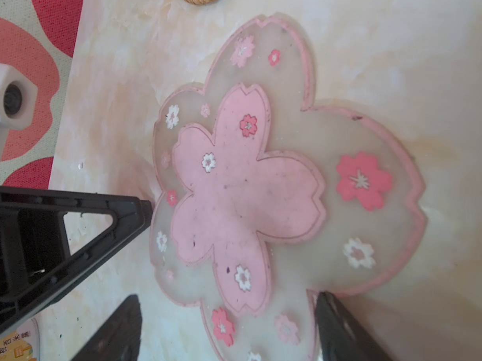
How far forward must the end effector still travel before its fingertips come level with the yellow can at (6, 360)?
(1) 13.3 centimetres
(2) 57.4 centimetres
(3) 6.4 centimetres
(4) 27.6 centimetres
(1)
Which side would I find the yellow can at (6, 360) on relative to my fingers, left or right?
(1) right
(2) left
(2)
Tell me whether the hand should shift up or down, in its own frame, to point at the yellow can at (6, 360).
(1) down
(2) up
(1)
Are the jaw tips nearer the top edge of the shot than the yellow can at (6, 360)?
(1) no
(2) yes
(2)
